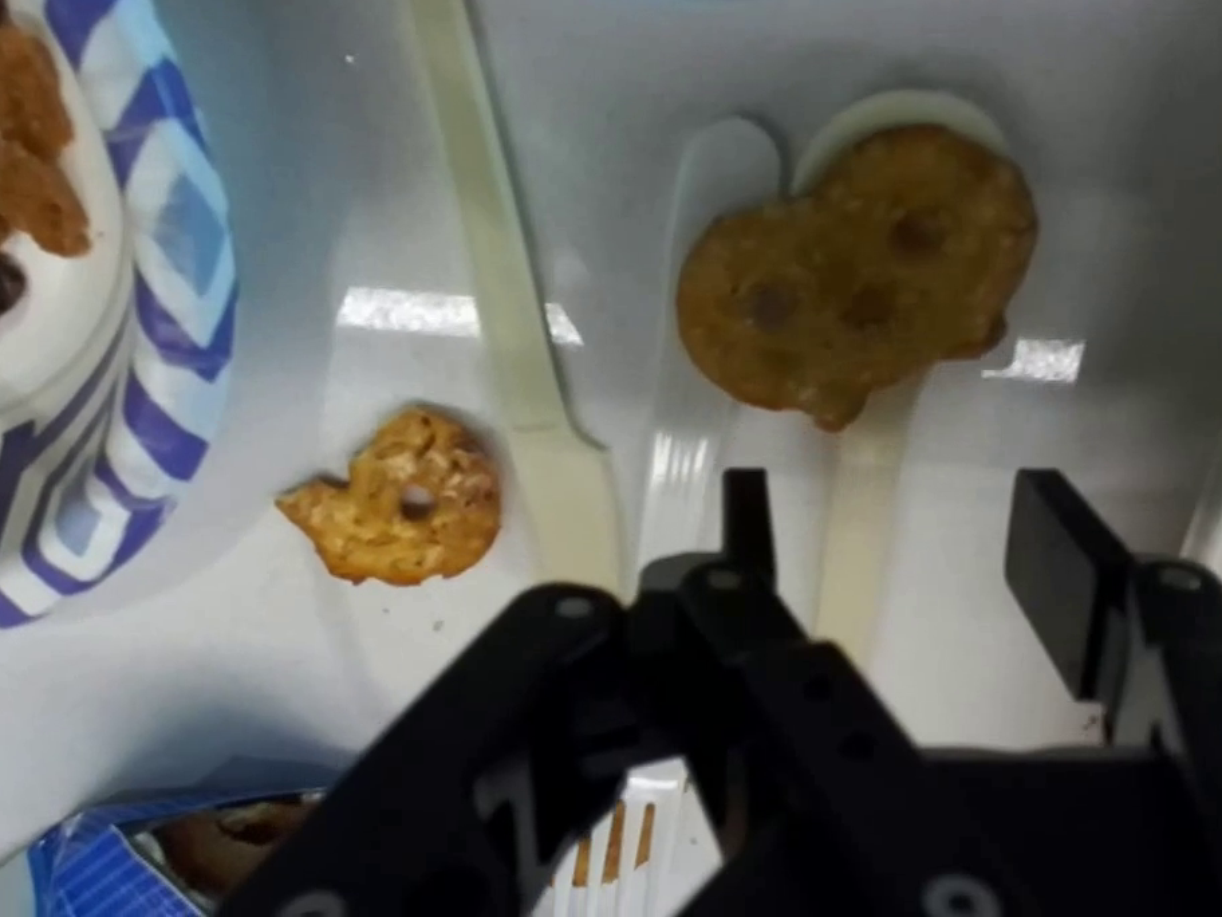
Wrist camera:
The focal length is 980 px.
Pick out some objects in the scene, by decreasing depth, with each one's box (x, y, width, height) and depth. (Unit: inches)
- brown cookie: [276, 409, 225, 177], 7.3 in
- brown cookie: [677, 126, 359, 304], 6.4 in

